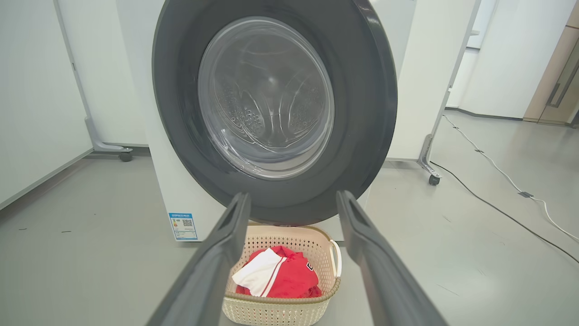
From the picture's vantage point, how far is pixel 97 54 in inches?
34.82

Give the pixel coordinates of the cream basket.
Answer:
[280, 308]

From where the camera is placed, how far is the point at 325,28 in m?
0.327

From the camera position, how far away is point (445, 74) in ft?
3.536

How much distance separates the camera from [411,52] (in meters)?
1.028

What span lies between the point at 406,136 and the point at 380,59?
1081 millimetres

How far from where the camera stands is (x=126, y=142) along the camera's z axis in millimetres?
1068

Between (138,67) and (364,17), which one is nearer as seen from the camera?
(364,17)

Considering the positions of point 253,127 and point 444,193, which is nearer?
point 253,127

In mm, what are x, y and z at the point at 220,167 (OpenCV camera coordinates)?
(-172, -15, 540)

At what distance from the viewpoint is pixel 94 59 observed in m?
0.895

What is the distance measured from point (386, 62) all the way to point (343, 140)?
0.425ft

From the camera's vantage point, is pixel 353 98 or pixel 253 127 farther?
pixel 253 127

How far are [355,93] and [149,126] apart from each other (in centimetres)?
46.7

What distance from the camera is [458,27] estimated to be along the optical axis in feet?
3.224

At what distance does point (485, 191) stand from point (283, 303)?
1.288 m

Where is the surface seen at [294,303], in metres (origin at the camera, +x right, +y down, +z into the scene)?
(0.007, 0.248, 0.419)

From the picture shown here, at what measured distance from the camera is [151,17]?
412 millimetres
